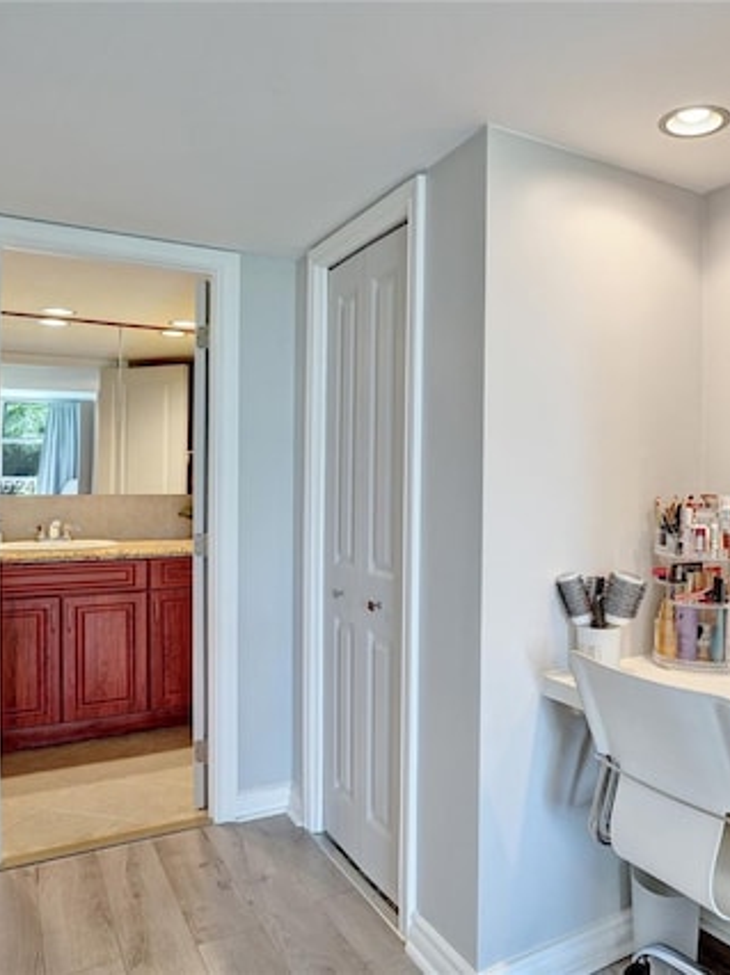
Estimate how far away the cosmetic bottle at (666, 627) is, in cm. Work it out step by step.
Endpoints: (665, 584), (665, 659)
Physical span ≈ 19.6 cm
Span in the image = 659 − 584 = 75 px
Focal length ≈ 770 px
Depth = focal length × physical span / span in the image = 770 × 19.6 / 75 = 201.2 cm
